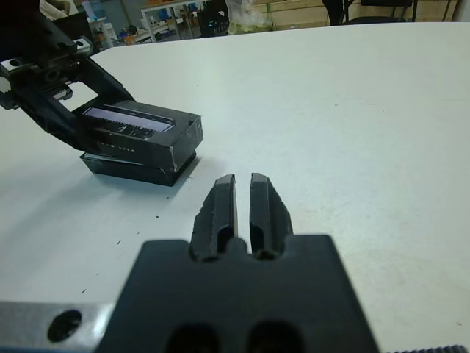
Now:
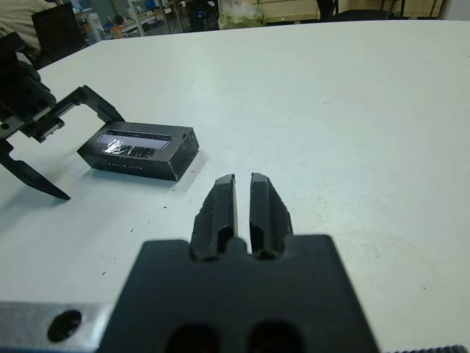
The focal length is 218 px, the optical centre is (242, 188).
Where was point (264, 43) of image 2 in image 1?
[273, 46]
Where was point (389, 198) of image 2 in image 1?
[413, 212]
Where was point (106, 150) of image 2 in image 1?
moved
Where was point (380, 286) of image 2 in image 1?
[405, 321]
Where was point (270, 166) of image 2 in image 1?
[275, 172]
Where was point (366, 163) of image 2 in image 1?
[384, 171]
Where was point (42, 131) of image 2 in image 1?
moved
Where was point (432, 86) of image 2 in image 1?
[454, 88]
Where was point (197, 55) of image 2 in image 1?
[204, 59]
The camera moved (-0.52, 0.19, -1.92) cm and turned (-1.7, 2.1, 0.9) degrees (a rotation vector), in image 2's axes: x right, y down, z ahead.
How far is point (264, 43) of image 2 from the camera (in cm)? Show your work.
Match in image 1: (273, 46)
Lens distortion: small
Without the rotation = (273, 46) rotated by (1.7, -2.1, -0.9) degrees = (263, 37)
Shift in y = 37 - 43 = -6 px, too small to triangulate
Estimated depth ~ 48.2 cm
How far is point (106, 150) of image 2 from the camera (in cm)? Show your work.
Match in image 1: it moved, so can't triangulate
Estimated depth ~ 22.2 cm
